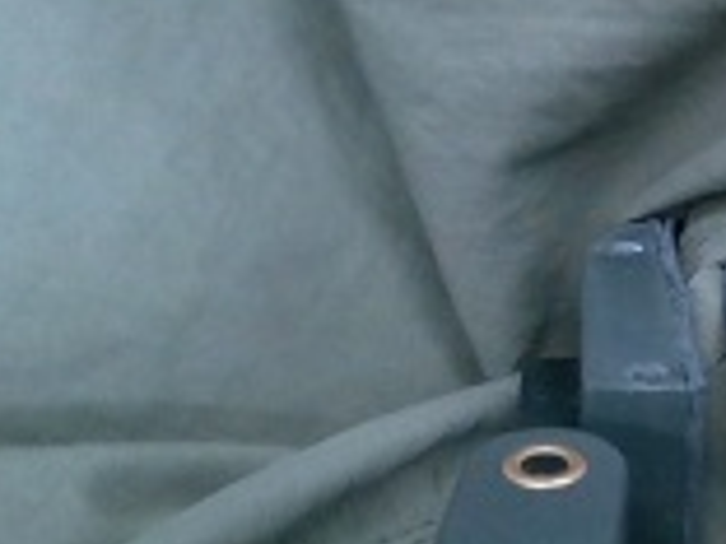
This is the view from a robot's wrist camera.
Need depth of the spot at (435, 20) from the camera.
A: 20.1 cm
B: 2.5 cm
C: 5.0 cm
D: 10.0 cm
D
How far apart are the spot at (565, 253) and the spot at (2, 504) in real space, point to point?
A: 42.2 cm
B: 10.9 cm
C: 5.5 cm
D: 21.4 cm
C
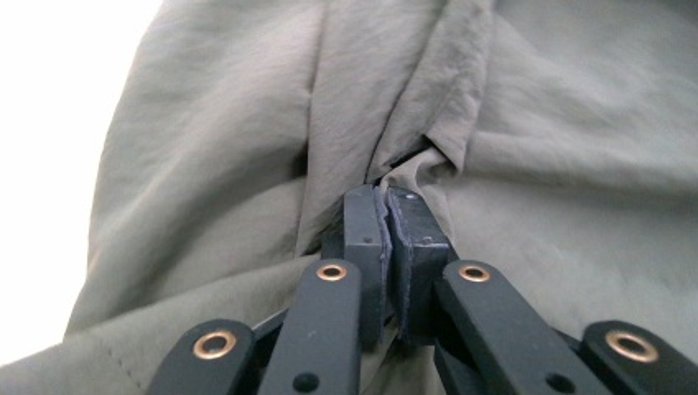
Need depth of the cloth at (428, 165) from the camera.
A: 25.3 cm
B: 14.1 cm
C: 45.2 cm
B
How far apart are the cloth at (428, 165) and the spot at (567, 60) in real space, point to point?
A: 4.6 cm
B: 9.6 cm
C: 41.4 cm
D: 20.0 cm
B
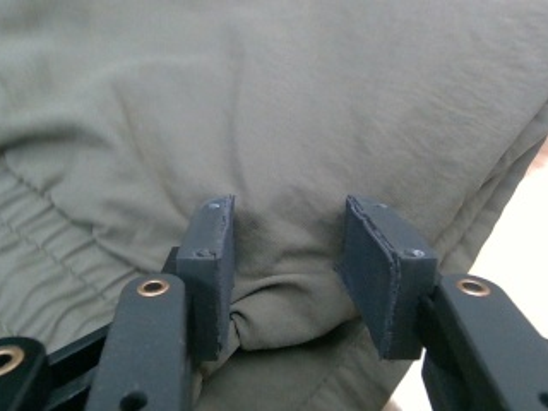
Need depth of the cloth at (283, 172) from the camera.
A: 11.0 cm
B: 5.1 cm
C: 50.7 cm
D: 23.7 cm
A
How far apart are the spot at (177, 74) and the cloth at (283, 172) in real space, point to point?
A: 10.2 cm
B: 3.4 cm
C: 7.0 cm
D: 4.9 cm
C
